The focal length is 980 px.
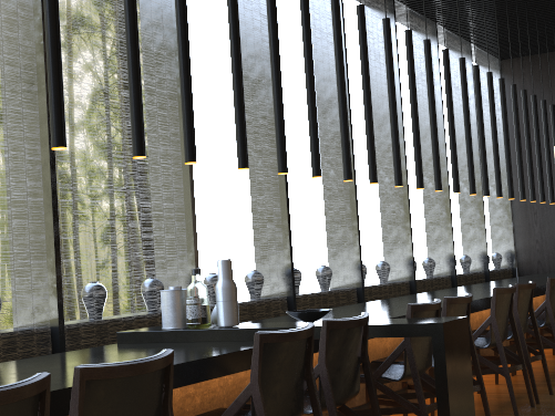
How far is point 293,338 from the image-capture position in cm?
362

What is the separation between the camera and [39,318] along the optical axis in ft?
17.9

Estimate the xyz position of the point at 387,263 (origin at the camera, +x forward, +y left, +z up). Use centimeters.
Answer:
(1033, -114, -59)

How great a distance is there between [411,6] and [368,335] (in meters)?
7.70

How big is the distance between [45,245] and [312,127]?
69.1 inches

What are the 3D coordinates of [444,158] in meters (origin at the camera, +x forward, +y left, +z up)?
(12.27, -2.07, 0.61)

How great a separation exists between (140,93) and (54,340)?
72.4 inches

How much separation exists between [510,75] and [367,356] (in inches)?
447

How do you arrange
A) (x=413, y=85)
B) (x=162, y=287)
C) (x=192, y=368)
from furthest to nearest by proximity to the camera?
1. (x=413, y=85)
2. (x=162, y=287)
3. (x=192, y=368)

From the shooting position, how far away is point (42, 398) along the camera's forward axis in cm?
248

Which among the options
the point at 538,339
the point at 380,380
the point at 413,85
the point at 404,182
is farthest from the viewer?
the point at 404,182

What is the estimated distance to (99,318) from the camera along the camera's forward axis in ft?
19.9

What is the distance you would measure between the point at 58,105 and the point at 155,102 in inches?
113

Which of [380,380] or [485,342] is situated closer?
[380,380]

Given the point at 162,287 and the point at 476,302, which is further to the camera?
the point at 476,302

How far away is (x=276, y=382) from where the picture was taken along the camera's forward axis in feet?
11.9

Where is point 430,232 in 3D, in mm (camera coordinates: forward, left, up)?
(11656, -1796, -294)

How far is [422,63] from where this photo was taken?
40.8ft

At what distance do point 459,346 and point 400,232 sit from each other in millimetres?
6454

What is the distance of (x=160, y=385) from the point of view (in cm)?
295

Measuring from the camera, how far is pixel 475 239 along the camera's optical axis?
13.3 metres

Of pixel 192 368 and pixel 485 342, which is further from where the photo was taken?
pixel 485 342

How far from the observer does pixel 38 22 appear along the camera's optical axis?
5630 millimetres
